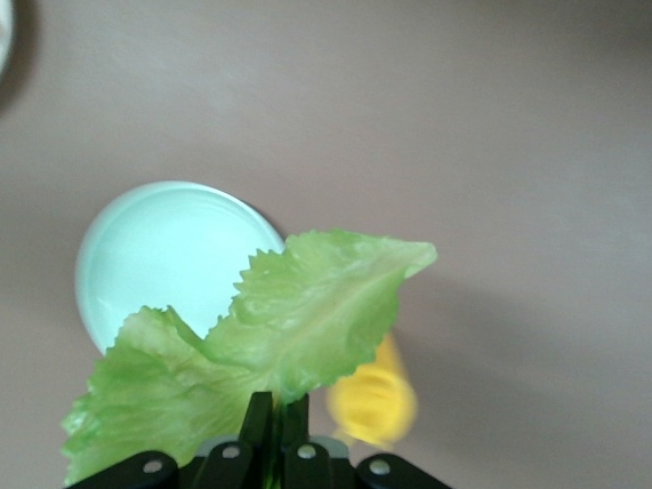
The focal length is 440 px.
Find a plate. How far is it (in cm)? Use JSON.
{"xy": [172, 242], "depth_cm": 40.7}
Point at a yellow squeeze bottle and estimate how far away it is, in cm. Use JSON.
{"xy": [372, 402], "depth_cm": 26.8}
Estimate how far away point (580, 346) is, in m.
0.398
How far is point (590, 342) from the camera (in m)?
0.397
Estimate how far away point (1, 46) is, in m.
0.380
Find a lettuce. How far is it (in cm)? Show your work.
Pixel: (310, 317)
Edge pixels: (68, 437), (424, 243)
Size in pixels = √((424 - 68)² + (437 - 243)²) = 405 px
True size ≈ 14.7 cm
Depth = focal length · true size / size in pixels = 440 · 14.7 / 405 = 16.0 cm
